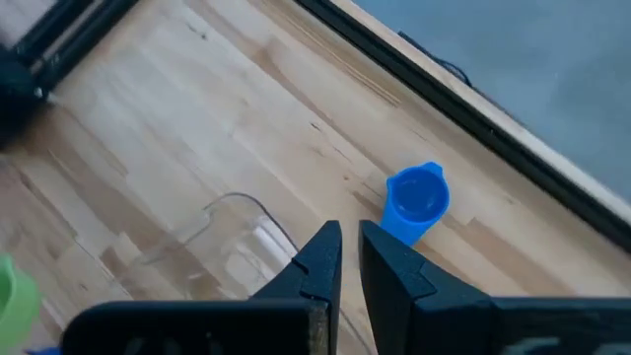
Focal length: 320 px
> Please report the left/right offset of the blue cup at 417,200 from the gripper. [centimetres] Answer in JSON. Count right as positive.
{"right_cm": 9}
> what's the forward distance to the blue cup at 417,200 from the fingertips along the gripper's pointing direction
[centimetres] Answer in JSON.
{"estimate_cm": 22}
